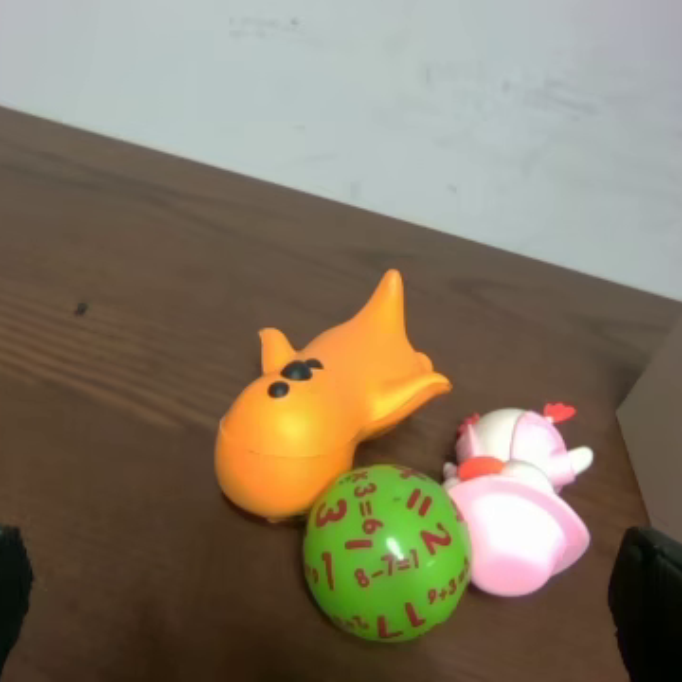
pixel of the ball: (389, 556)
